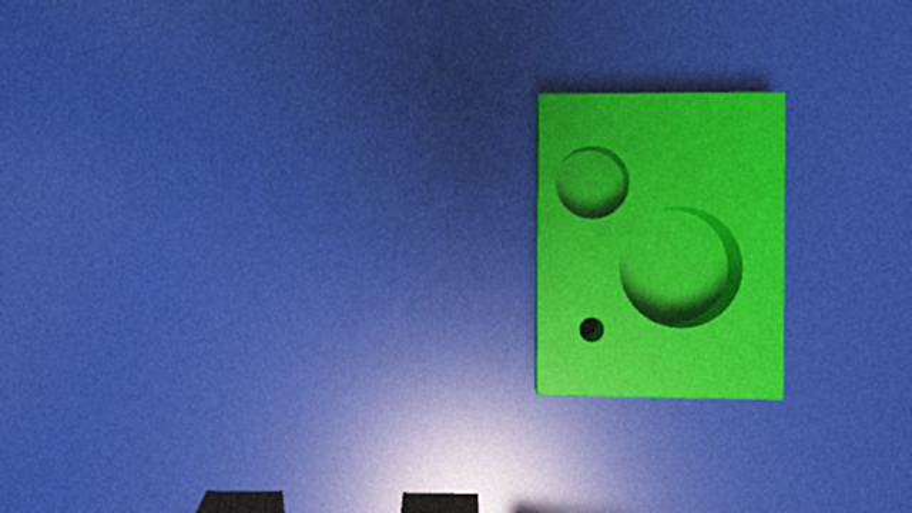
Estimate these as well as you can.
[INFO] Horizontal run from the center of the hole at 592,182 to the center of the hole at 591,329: 5.5 cm
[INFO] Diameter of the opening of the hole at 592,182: 2.7 cm
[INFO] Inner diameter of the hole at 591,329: 0.9 cm
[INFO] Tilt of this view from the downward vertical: 4°
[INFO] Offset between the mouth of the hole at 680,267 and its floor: 1.9 cm
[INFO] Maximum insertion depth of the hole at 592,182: 1.3 cm
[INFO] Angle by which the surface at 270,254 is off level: 0°
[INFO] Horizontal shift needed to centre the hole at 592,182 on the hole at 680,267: 4.5 cm
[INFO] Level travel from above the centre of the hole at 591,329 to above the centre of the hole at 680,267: 4.0 cm
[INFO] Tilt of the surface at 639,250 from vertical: 90°
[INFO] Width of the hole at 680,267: 4.5 cm
